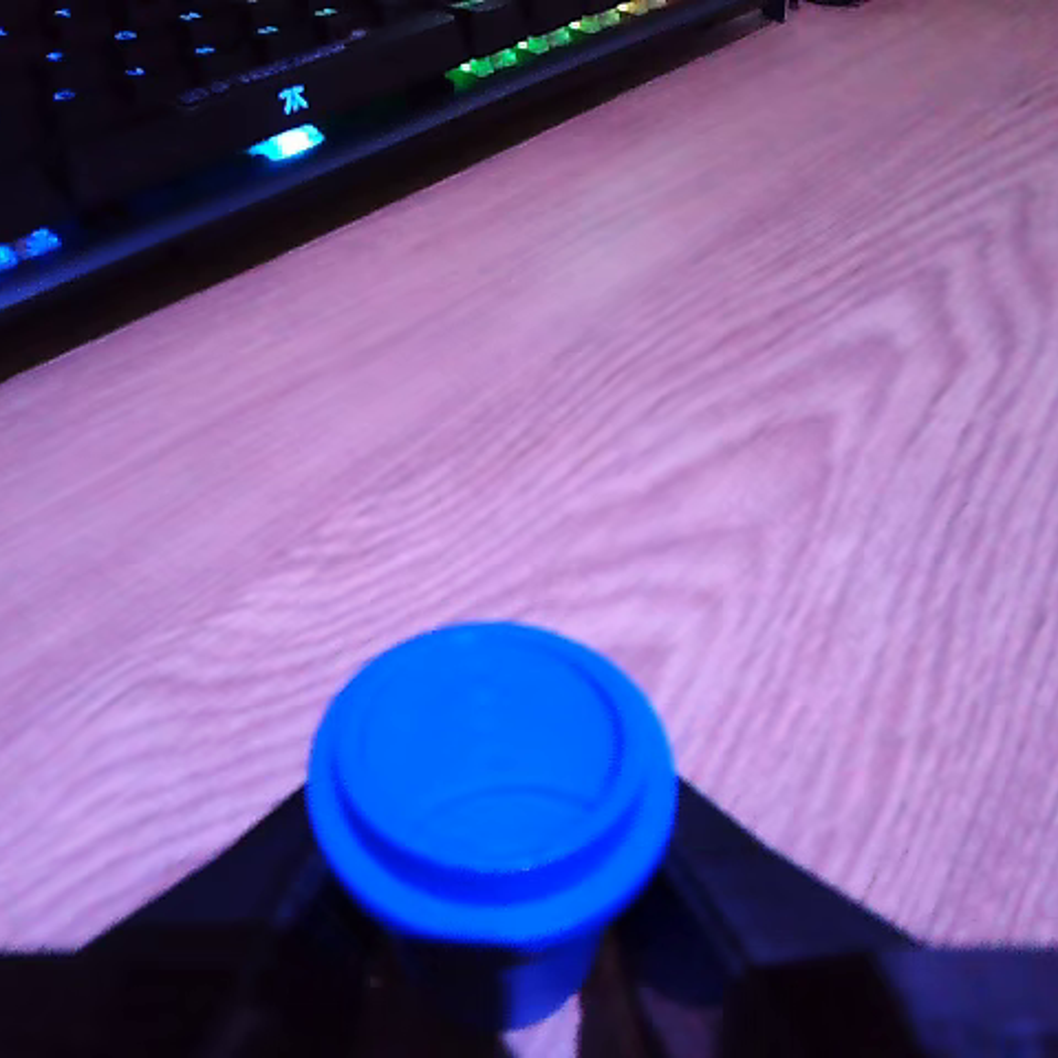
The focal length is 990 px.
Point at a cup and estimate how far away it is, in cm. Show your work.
Position in the image: (492, 787)
Edge pixels: (364, 907), (645, 702)
Apparent size = √((645 − 364)² + (907 − 702)²) = 348 px
Actual size ≈ 3.0 cm
Distance = focal length × actual size / apparent size = 990 × 3.0 / 348 = 8.5 cm
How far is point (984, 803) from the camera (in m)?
0.139
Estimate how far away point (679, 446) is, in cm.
19.6
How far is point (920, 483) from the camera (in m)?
0.186
